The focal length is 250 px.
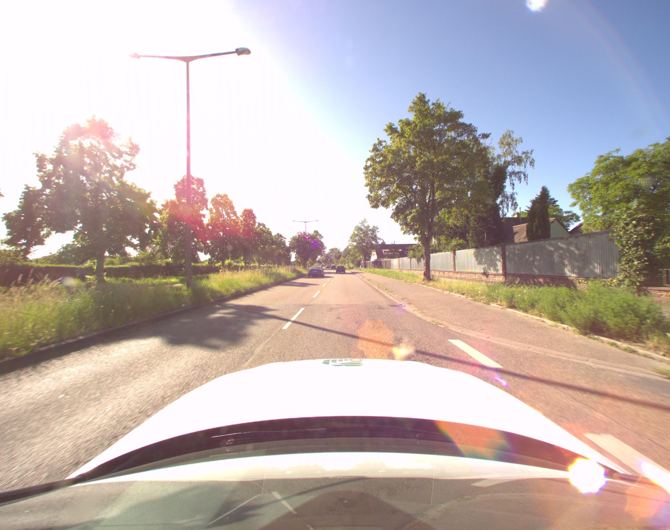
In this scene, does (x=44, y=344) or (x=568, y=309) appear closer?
(x=44, y=344)

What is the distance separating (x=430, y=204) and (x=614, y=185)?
2124 centimetres

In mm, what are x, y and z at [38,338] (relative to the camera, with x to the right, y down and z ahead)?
(-5478, 1336, 4555)

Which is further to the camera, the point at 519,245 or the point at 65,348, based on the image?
the point at 519,245

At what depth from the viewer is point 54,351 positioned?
4483 millimetres

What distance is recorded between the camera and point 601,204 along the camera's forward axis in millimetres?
23377

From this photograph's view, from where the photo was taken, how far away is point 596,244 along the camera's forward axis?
8705 millimetres

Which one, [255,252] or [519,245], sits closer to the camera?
[519,245]

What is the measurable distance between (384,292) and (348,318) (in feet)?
24.1

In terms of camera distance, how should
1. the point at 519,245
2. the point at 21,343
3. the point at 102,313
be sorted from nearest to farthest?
the point at 21,343 < the point at 102,313 < the point at 519,245

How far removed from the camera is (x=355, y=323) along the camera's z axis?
6.89 m

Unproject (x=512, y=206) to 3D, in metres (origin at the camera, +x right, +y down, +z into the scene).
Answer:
(17.09, -5.60, 24.81)

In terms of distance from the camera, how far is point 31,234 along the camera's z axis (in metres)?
19.0

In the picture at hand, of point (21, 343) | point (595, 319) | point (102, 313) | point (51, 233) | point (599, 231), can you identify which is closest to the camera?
point (21, 343)

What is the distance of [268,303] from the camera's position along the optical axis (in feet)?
33.7

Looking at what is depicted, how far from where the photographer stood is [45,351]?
4382mm

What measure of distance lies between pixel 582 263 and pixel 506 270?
14.5 ft

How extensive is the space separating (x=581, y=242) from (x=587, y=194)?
24587mm

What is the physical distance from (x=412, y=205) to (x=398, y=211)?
83 centimetres

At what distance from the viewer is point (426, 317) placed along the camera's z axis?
7.52m

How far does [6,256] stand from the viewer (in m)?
19.8

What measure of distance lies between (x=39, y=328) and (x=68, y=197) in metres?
23.6

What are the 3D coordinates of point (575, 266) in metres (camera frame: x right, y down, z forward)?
(8.98, 0.11, 9.54)
